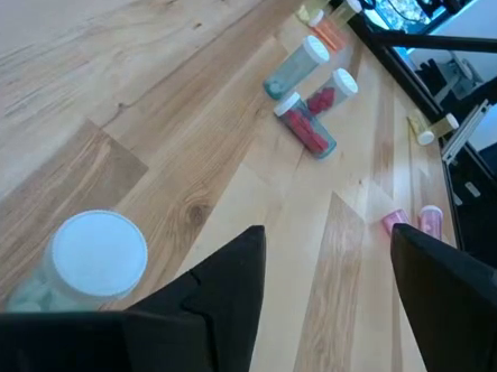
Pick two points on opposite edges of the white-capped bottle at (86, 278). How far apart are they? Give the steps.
True span ≈ 2.3 cm
Opposite edges: (44, 249), (117, 300)
Apparent span = √((117 − 44)² + (300 − 249)²) = 89 px
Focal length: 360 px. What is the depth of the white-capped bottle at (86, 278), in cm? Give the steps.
Distance from the camera = focal length × true span / apparent span = 360 × 2.3 / 89 = 9.3 cm
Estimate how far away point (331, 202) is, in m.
0.323
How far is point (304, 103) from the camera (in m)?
0.337
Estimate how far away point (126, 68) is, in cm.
22.8
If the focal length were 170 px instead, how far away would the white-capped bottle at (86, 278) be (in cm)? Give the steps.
Distance from the camera = focal length × true span / apparent span = 170 × 2.3 / 89 = 4.4 cm
